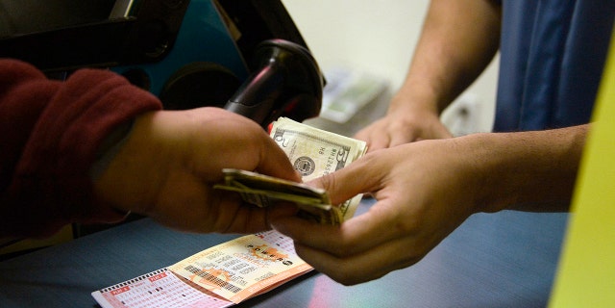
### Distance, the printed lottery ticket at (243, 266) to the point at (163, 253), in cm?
Approximately 8.3 cm

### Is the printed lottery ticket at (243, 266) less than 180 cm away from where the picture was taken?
Yes

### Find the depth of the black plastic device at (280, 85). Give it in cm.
Approximately 99.8 cm

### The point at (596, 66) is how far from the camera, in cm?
Approximately 104.5 cm

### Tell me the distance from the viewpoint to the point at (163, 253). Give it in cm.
Approximately 93.2 cm

